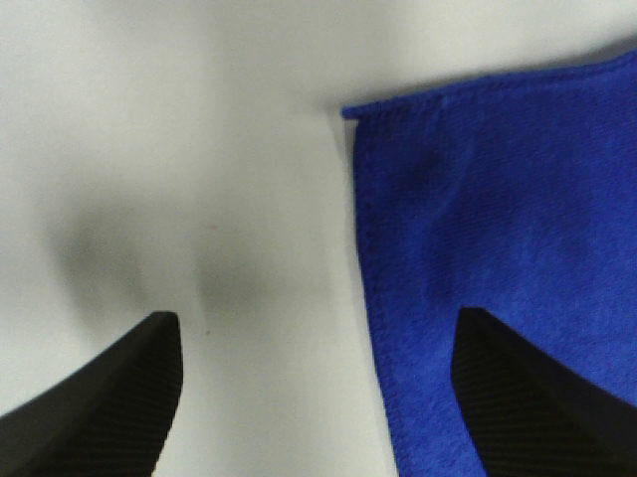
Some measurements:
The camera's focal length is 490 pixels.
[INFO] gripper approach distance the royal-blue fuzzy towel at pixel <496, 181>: 33 mm.
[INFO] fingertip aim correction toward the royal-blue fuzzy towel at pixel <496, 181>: 52 mm to the right, 32 mm up.
